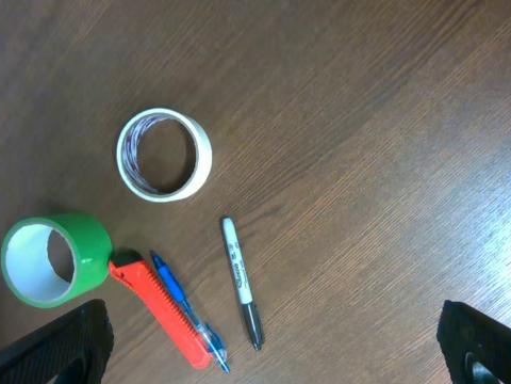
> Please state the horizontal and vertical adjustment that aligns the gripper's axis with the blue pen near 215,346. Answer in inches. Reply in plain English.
The in-plane displacement from the gripper axis to the blue pen near 215,346 amounts to 3 inches left and 9 inches down.
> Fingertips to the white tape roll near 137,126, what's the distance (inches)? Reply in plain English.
The gap is 12 inches.
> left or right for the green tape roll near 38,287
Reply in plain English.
From what I can see, left.
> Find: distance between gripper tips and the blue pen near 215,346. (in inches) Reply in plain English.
The blue pen is 12 inches away.
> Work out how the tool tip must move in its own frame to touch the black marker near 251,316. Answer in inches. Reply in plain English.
The gripper should go 1 inch left, 7 inches down and 7 inches forward.
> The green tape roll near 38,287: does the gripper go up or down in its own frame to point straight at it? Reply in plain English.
Shift down.
